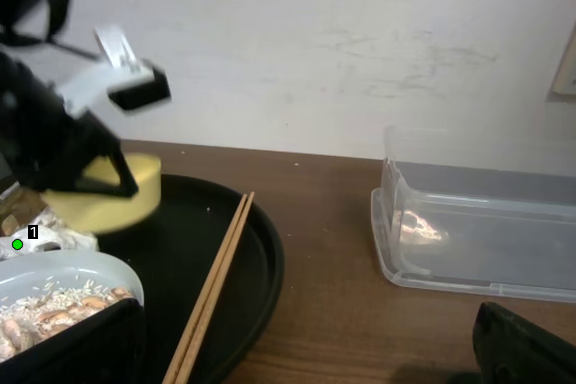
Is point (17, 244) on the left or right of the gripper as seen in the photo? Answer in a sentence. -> For point (17, 244), it's left.
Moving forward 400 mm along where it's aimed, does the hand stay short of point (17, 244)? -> No.
